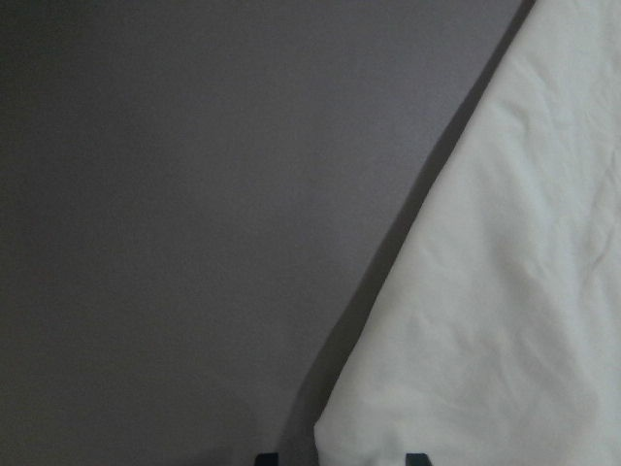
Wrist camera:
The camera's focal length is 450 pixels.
The range from the camera to the spot at pixel x=470, y=436 is 19.6 centimeters.
Comparing the spot at pixel x=83, y=288 with the spot at pixel x=531, y=411, the nearer to the camera is the spot at pixel x=83, y=288.
Between the spot at pixel x=269, y=431 and the spot at pixel x=448, y=112, the greater distance from the camera belongs to the spot at pixel x=448, y=112.
The spot at pixel x=338, y=88 is at a depth of 17.4 centimeters.
The estimated depth of the spot at pixel x=116, y=28 from the camera is 14.6 centimeters.
Taking depth into account, the spot at pixel x=470, y=436 and the spot at pixel x=531, y=411 are 3.4 centimeters apart.
